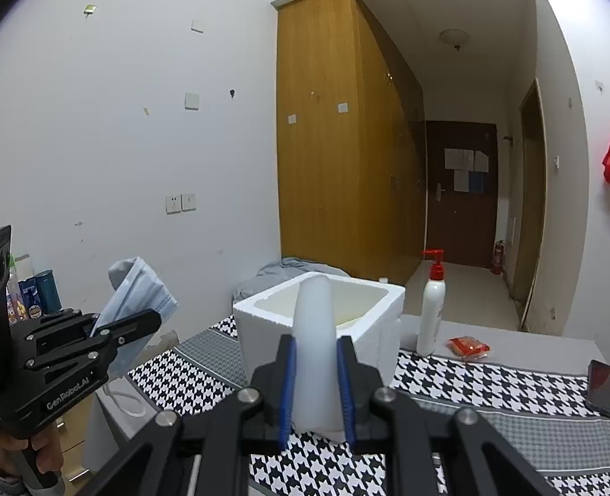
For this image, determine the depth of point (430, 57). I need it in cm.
It's about 227.2 centimetres away.

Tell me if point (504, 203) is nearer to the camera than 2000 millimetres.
no

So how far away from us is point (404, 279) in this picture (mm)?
2814 millimetres from the camera.

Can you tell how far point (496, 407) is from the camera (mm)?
Looks like 288 millimetres.

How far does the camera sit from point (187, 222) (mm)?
That's 1283 millimetres.

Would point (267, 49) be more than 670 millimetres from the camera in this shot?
yes

